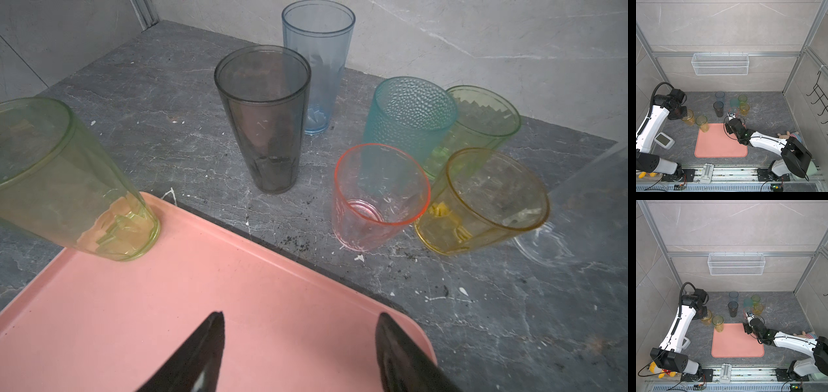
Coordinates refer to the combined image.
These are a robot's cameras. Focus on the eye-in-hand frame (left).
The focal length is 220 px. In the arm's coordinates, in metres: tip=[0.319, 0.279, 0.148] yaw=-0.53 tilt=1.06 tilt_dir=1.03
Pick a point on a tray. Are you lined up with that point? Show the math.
Tray: at (135, 305)
Going straight down, the gripper lands at: (294, 339)
Offset right in the picture ≈ -0.157 m
Offset up in the picture ≈ 0.027 m
Picture right, in the arm's axes = (cos(yaw), sin(yaw)) = (cos(-0.53), sin(-0.53)) = (0.863, -0.506)
Picture up, in the arm's axes = (-sin(yaw), cos(yaw)) = (0.506, 0.863)
Move = offset right * picture right + offset up * picture up = -0.157 * (0.863, -0.506) + 0.027 * (0.506, 0.863) = (-0.122, 0.103) m
Target = tip + move = (0.319, 0.279) + (-0.122, 0.103) = (0.197, 0.382) m
Length of the move = sqrt((-0.122)^2 + 0.103^2) = 0.160 m
Lined up (within 0.02 m)? 0.160 >= 0.02, so no
